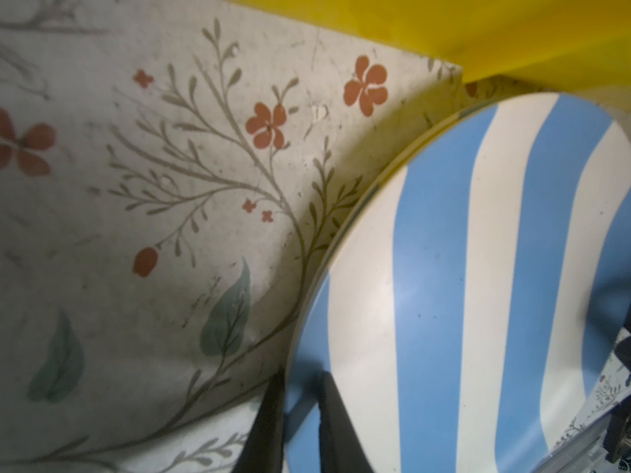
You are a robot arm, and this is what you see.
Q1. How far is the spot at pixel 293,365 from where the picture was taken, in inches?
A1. 3.4 in.

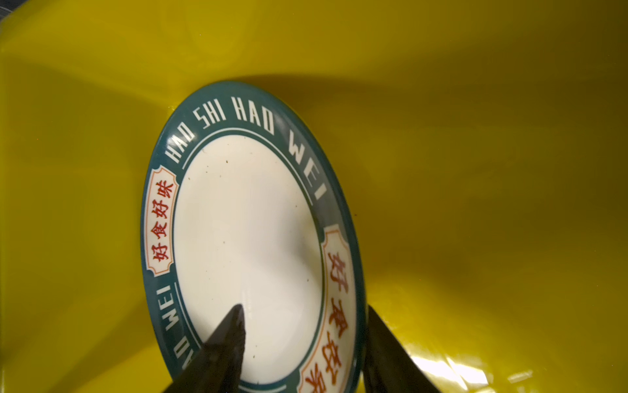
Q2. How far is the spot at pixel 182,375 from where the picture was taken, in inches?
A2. 2.4 in.

